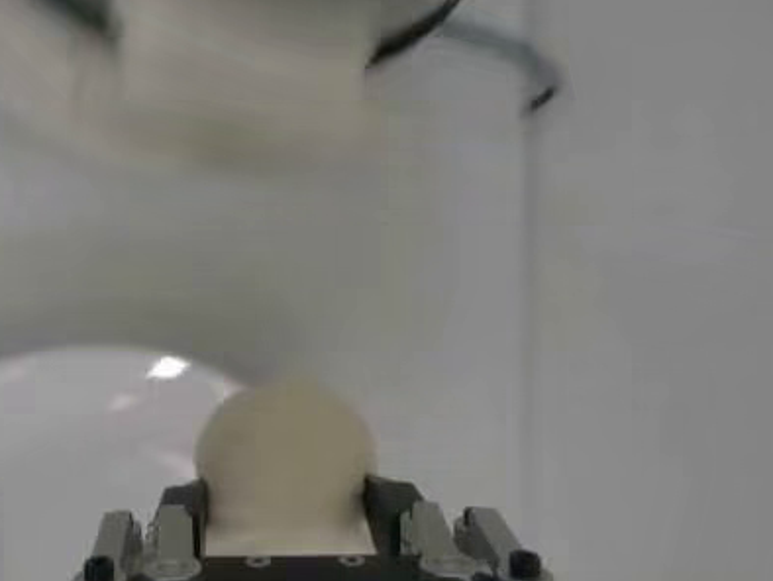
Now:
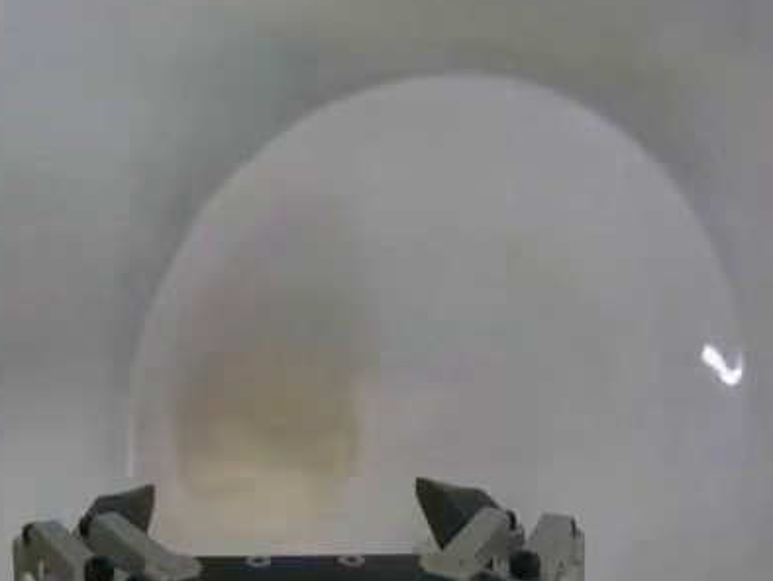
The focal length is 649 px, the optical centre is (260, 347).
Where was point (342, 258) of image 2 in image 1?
out of view
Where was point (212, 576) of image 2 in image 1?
on the gripper
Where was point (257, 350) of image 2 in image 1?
out of view
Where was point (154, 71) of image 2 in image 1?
out of view
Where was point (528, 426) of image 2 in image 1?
out of view
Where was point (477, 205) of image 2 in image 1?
[107, 443]
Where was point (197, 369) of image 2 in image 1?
out of view
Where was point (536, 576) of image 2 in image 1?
on the gripper
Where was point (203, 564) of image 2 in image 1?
on the gripper
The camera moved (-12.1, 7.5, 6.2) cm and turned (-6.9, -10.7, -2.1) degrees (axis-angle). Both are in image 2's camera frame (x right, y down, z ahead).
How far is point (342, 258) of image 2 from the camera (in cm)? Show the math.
Same point in image 1: out of view, so can't triangulate
Estimated depth ≈ 29.6 cm
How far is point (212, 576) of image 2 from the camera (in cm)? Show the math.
Same point in image 1: it moves with the camera, so can't triangulate
Estimated depth ≈ 16.0 cm
